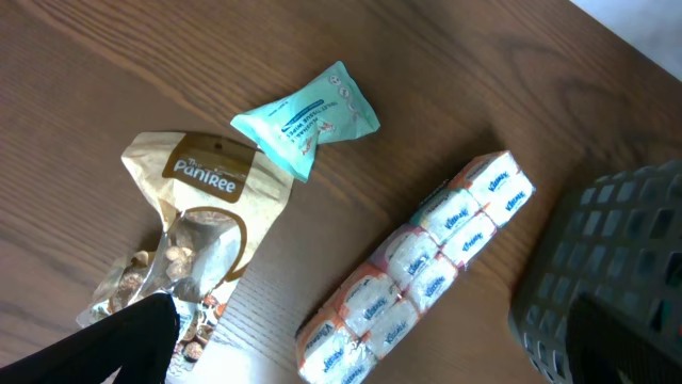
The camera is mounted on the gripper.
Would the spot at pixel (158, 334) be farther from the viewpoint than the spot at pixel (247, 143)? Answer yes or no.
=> No
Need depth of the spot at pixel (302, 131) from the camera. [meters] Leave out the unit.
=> 0.319
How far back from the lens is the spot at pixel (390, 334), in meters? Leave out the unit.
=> 0.300
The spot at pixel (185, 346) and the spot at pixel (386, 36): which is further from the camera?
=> spot at pixel (386, 36)
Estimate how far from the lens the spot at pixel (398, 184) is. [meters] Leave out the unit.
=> 0.380
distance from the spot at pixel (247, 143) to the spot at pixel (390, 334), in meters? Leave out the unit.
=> 0.229
